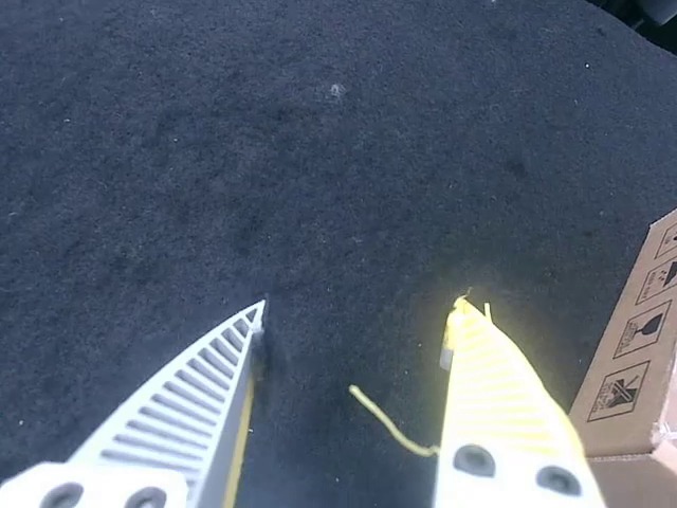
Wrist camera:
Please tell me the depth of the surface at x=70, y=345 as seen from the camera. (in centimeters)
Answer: 16.5 centimetres
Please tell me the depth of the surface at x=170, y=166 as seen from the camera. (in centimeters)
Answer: 20.5 centimetres
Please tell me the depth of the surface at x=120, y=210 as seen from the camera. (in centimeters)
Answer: 19.1 centimetres
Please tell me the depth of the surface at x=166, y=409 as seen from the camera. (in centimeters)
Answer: 8.6 centimetres
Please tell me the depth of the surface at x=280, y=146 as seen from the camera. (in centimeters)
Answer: 22.1 centimetres
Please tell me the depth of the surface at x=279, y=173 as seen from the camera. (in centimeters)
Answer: 21.4 centimetres
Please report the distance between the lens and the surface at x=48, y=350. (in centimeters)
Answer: 16.3 centimetres
